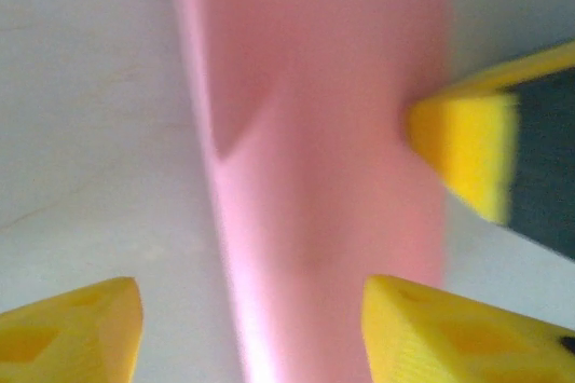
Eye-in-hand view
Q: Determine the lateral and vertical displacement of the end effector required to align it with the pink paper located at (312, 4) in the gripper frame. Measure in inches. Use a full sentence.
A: The sideways and vertical offset from the gripper's axis to the pink paper located at (312, 4) is 0.7in right and 2.2in up.
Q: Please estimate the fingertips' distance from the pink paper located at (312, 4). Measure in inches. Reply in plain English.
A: Straight-line range from the fingertips to the pink paper located at (312, 4): 3.1in.
